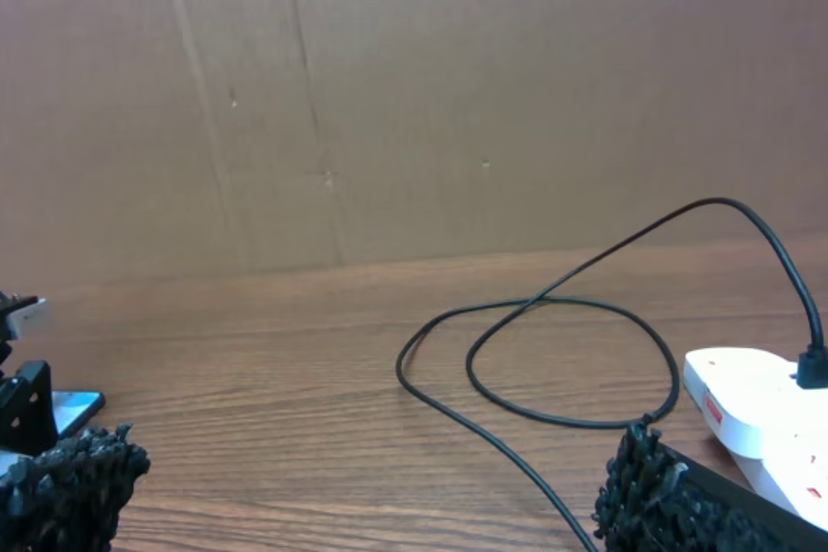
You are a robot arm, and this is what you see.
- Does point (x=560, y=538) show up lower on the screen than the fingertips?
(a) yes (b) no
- a
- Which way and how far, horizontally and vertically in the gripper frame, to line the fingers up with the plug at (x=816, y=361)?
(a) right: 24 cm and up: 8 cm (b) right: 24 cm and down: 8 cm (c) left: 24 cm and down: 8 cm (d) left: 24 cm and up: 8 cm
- b
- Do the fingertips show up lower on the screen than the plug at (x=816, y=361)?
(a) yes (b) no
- a
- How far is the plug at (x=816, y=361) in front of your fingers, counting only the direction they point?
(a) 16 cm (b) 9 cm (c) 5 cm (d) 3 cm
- a
